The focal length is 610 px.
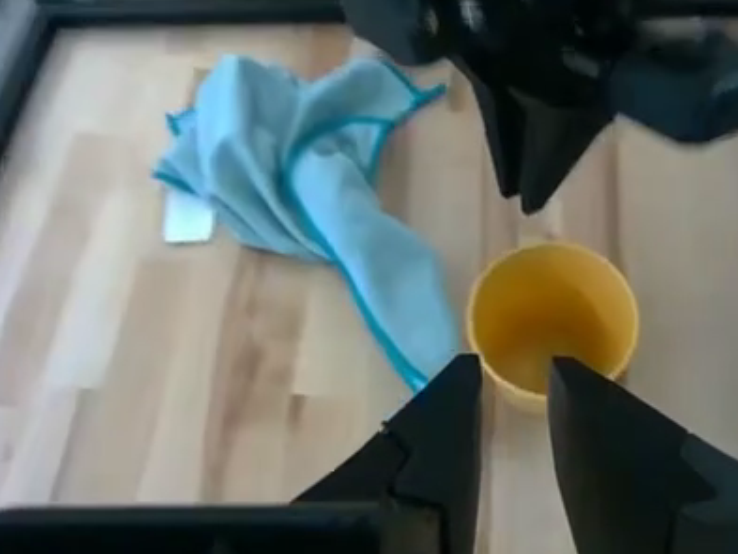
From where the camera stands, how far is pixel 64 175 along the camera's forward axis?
20.63 inches

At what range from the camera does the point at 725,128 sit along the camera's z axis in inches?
6.62

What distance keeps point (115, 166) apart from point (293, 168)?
0.553 feet

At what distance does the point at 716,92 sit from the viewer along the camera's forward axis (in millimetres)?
157

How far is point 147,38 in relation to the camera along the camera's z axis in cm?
57.5

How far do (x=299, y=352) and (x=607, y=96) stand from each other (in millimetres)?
284

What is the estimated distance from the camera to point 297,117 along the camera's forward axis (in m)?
0.47

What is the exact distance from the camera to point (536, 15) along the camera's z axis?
20.5 centimetres

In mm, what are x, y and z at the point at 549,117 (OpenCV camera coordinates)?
(71, -63, 231)

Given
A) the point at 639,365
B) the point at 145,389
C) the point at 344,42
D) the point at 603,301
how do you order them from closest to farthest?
the point at 603,301 < the point at 639,365 < the point at 145,389 < the point at 344,42

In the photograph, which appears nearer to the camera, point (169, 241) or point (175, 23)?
point (169, 241)

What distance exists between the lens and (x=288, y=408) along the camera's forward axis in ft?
1.33

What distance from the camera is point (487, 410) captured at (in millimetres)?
378

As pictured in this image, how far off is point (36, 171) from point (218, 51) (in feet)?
0.58

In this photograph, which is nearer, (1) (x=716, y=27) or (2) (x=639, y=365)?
(2) (x=639, y=365)

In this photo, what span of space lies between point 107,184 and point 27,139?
3.74 inches

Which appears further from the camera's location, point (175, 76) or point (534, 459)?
point (175, 76)

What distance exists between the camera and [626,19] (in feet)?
0.65

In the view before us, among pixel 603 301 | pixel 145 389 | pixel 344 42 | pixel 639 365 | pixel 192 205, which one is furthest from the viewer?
pixel 344 42

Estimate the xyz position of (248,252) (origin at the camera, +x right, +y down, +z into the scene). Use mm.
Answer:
(-85, -18, 461)

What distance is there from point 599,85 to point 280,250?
0.915 feet

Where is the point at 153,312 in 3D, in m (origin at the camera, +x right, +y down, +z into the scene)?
(-0.150, 0.025, 0.456)

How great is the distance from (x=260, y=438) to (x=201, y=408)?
0.05 metres
